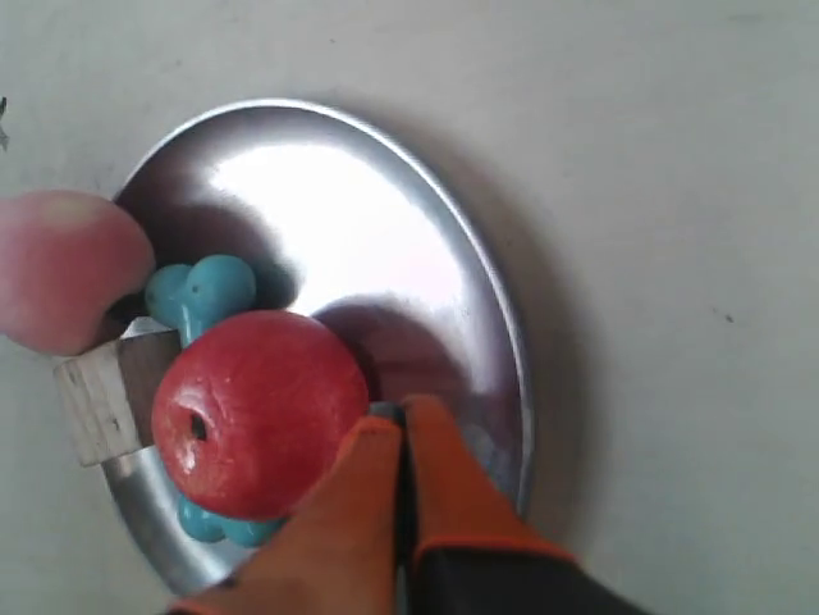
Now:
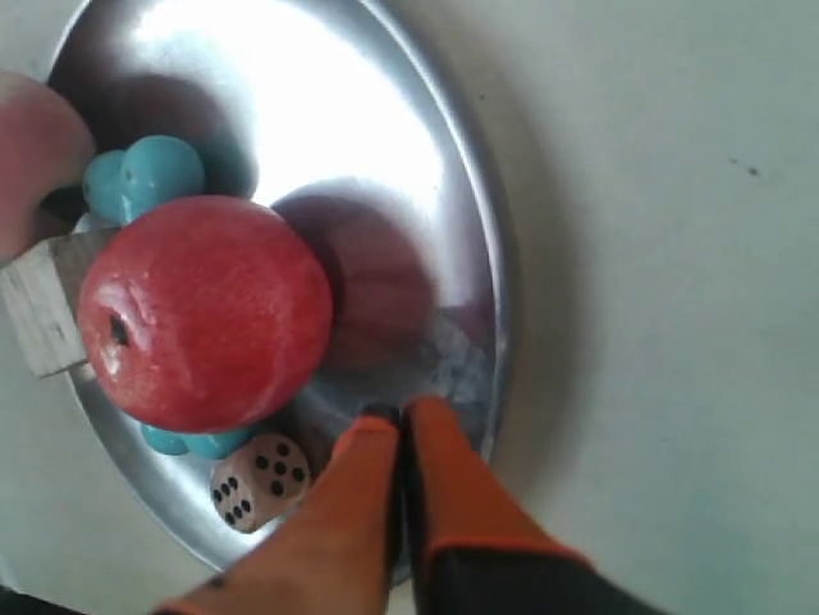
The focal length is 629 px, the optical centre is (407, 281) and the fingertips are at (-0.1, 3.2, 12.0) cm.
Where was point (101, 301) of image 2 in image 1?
[182, 401]
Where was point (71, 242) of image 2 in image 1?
[134, 343]
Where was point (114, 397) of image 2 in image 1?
[183, 485]
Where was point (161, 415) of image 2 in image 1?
[228, 503]
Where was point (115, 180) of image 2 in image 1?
[179, 291]
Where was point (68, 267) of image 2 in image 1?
[129, 365]
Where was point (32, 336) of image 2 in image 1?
[85, 427]
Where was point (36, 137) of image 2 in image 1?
[112, 253]
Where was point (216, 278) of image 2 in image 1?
[286, 384]
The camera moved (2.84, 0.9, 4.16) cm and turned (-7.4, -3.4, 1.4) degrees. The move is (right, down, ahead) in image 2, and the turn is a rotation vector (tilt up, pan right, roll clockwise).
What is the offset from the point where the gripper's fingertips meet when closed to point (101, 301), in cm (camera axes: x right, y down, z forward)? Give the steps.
Same point in image 1: (182, 401)
Lens distortion: small
With the camera's turn undone = (182, 401) rotated by (7.4, 3.4, -1.4) degrees = (228, 322)
Parallax in x = 228 − 101 = 127 px
Pixels from centre = 228 − 407 = -179 px
Depth = (focal length × move right − pixels from centre × move ahead) / parallax = (629 × 2.84 − (-179) × 4.16) / 127 = (1786.36 − (-744.64)) / 127 = 2531 / 127 = 19.9 cm
Right of the camera = (x − centre x) × depth / focal length = (101 − 407) × 19.9 / 629 = -9.7 cm
Down from the camera = (y − centre y) × depth / focal length = (301 − 281) × 19.9 / 629 = 0.6 cm
From the fingertips = (right, down, depth) − fingertips = (-9.7, 0.6, 19.9) − (-0.1, 3.2, 12.0) = (-9.6, -2.6, 7.9) cm
Would the fingertips close on that exact spot? no
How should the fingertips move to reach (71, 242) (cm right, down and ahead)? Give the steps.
Same point in image 1: (134, 343)
Lens distortion: small
With the camera's turn undone = (134, 343) rotated by (7.4, 3.4, -1.4) degrees = (179, 267)
Parallax in x = 179 − 71 = 108 px
Pixels from centre = 179 − 407 = -228 px
Depth = (focal length × move right − pixels from centre × move ahead) / parallax = (629 × 2.84 − (-228) × 4.16) / 108 = (1786.36 − (-948.48)) / 108 = 2734.84 / 108 = 25.3 cm
Right of the camera ≈ -13.3 cm
Down from the camera ≈ -1.6 cm
From the fingertips = (right, down, depth) − fingertips = (-13.3, -1.6, 25.3) − (-0.1, 3.2, 12.0) = (-13.2, -4.8, 13.3) cm
Would the fingertips close on that exact spot? no
